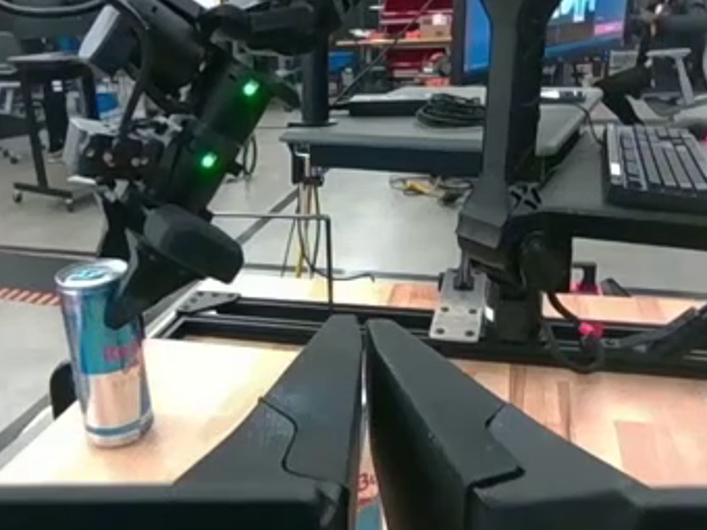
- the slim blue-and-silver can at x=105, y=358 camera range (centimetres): 48.5
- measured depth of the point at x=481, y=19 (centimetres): 94.9
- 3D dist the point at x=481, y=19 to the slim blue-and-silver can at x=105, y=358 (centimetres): 72.1
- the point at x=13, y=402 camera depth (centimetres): 215.2
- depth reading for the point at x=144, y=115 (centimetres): 47.4
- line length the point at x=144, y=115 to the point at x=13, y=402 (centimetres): 201.7
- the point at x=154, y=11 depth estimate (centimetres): 42.7
